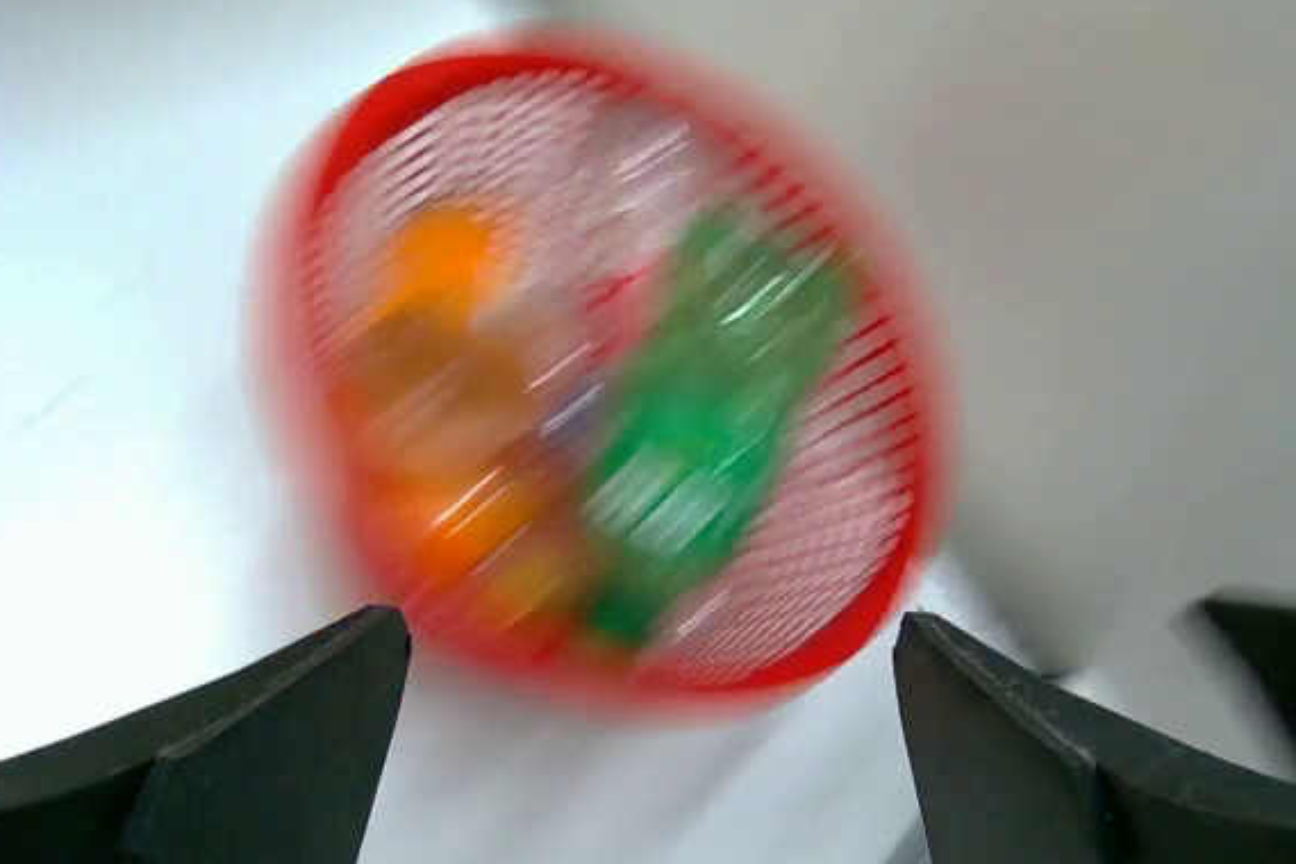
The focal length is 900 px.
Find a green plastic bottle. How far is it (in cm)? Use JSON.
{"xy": [708, 396], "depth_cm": 34.8}
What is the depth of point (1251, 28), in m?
0.43
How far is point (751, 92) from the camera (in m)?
0.62
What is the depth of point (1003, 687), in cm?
10.6
